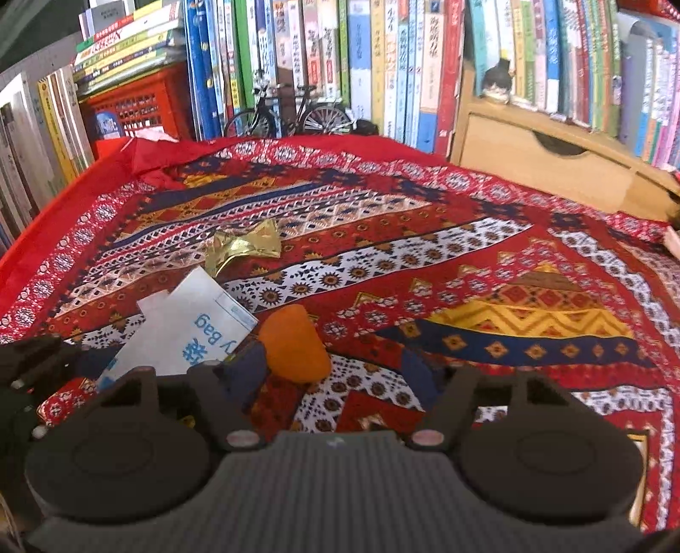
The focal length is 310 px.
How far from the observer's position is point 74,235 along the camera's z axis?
0.879 ft

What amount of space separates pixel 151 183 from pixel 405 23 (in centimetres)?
36.4

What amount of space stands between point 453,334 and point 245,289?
6.12 inches

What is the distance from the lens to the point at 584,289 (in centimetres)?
22.2

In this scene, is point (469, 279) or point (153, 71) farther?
point (153, 71)

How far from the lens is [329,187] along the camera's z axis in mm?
330

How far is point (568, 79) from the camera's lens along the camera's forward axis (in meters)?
0.272

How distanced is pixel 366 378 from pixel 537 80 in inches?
15.90

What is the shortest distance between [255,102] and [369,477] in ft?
1.413

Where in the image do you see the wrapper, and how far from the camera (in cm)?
[247, 247], 24.3 cm

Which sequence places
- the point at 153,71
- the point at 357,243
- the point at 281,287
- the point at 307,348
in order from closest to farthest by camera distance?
the point at 307,348
the point at 281,287
the point at 357,243
the point at 153,71

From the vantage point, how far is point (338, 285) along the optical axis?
23.8 cm

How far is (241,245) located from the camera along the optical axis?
24.3 centimetres

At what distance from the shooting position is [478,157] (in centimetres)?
32.4

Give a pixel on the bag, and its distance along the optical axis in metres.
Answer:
(191, 328), 0.191 metres

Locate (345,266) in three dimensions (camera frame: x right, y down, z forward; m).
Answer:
(0.007, -0.003, 0.249)

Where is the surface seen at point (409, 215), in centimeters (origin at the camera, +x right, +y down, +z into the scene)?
(6.9, -5.3, 29.6)

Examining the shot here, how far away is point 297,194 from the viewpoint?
12.68 inches

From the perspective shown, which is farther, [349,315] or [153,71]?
[153,71]
